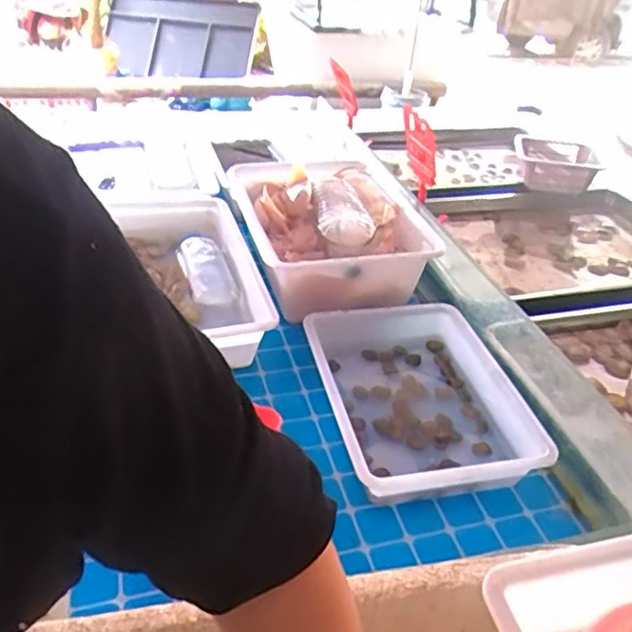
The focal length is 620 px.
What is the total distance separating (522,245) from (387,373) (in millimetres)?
603

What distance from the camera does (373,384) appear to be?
0.92m

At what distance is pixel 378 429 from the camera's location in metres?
0.83

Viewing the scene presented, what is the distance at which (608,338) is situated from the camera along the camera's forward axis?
1.04 m

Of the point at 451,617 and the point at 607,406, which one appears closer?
the point at 451,617

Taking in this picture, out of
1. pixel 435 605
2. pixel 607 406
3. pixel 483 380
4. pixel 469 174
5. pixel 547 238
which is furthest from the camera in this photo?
pixel 469 174

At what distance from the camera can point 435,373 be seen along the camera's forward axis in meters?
0.96

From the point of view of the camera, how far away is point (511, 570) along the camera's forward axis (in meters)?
0.42

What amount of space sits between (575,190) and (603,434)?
842 mm

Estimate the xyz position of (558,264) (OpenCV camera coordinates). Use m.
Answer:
(0.497, -0.106, 1.279)

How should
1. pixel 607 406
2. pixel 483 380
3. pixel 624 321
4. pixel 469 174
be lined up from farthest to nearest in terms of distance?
pixel 469 174 → pixel 624 321 → pixel 483 380 → pixel 607 406

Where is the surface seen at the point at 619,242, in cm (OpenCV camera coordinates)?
(63.6, -15.4, 130.7)

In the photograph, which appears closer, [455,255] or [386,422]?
[386,422]

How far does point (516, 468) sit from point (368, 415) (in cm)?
20.7

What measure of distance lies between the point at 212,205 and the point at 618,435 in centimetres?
82.0

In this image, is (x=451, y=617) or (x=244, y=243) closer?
(x=451, y=617)

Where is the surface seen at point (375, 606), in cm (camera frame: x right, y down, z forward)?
(4.5, 22.1, 47.4)

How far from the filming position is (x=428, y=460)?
0.80 m

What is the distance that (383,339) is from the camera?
39.34 inches

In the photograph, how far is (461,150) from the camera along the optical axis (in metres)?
1.70

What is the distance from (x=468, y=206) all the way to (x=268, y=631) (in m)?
1.21

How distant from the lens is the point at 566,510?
76.8 centimetres

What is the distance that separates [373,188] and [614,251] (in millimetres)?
514
